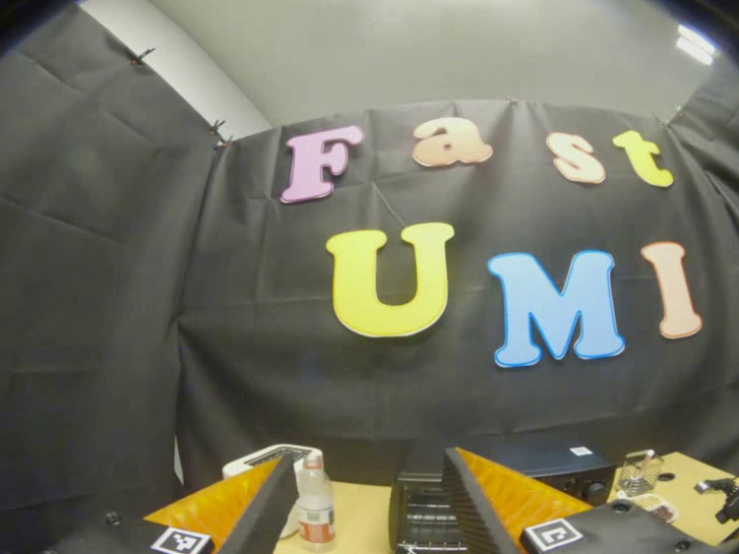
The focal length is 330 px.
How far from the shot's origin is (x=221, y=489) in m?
0.09

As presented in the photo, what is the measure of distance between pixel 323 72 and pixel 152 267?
221.2 centimetres

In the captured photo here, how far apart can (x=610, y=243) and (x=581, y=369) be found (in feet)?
1.42

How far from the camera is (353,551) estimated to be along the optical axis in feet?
1.26

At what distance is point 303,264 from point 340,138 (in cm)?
61.3

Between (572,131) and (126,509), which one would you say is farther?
(572,131)

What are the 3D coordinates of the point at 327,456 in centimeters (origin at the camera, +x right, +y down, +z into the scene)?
(-10.9, 54.3, 74.1)

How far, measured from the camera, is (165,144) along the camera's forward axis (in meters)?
0.97

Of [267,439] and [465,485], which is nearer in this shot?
[465,485]

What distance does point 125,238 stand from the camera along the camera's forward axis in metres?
0.76

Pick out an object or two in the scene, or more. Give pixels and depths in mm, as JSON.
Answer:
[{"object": "small bottle", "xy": [315, 514], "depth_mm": 389}, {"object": "black electric oven", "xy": [419, 509], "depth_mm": 393}]

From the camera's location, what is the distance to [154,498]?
0.55 meters

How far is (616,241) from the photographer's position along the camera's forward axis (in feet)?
2.52

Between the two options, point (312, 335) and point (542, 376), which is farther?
point (312, 335)

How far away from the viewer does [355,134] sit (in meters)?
1.15

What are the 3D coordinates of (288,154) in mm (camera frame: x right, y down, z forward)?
(-316, -567, 1192)

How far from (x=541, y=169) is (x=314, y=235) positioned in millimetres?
778

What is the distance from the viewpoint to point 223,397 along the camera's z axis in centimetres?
84.2
